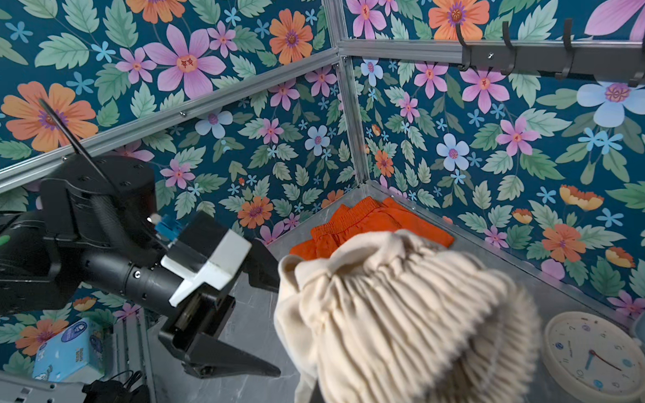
Question: Looking at this photo, is the point at x=112, y=280 or the point at x=96, y=186 farther from where the picture was taken? Reply in plain English.
Answer: Ranking the point at x=112, y=280 and the point at x=96, y=186 by depth, the farther comes out as the point at x=112, y=280.

Question: How far does the point at x=582, y=122 lie from the point of view of this shot? Reply in plain English.
Answer: The depth of the point at x=582, y=122 is 393 millimeters.

Question: Depth to the point at x=503, y=261, please. Reply in plain English.
Answer: From the viewpoint of this photo, the point at x=503, y=261 is 585 millimeters away.

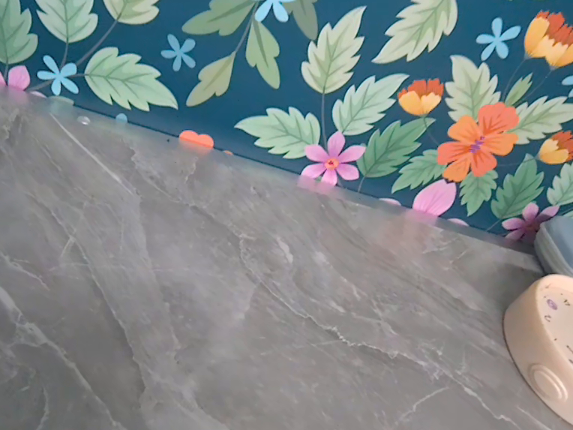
Question: Looking at this photo, is the point at x=517, y=368 or the point at x=397, y=160 farther from where the picture was taken? Reply in plain English.
Answer: Ranking the point at x=517, y=368 and the point at x=397, y=160 by depth, the farther comes out as the point at x=397, y=160.

Question: How far does the point at x=460, y=181 lie from the point of view of this shot? Reply in plain English.
Answer: The depth of the point at x=460, y=181 is 528 millimeters.

Question: Depth to the point at x=223, y=30, please. Reply in plain English.
Answer: From the viewpoint of this photo, the point at x=223, y=30 is 404 millimeters away.

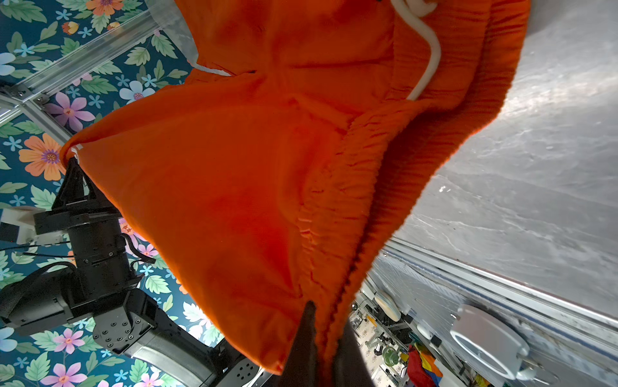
Question: Looking at this photo, is the point at x=374, y=67 or the point at x=156, y=57 farther from where the picture was taken? Reply in plain English.
Answer: Ranking the point at x=374, y=67 and the point at x=156, y=57 by depth, the farther comes out as the point at x=156, y=57.

Question: How far does the point at x=547, y=275 lie from the point of view of this shot? Reply in plain English.
Answer: The depth of the point at x=547, y=275 is 194 millimeters.

Question: Depth to the point at x=477, y=190, please. Reply in plain English.
Answer: From the viewpoint of this photo, the point at x=477, y=190 is 186 millimeters away.

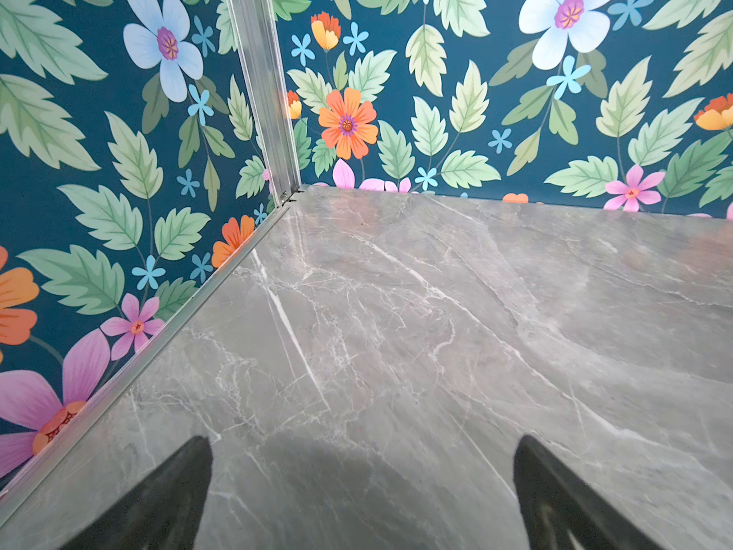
Question: Looking at this photo, is the point at x=596, y=350 or the point at x=440, y=121 farther from where the picture was taken? Reply in plain English.
Answer: Ranking the point at x=596, y=350 and the point at x=440, y=121 by depth, the farther comes out as the point at x=440, y=121.

Question: How far does the point at x=289, y=401 lie from the point of view of this shot? Reply in plain English.
Answer: The depth of the point at x=289, y=401 is 205 millimeters.

Question: Depth to the point at x=276, y=391, please. Reply in plain English.
Answer: From the viewpoint of this photo, the point at x=276, y=391 is 211 millimeters away.

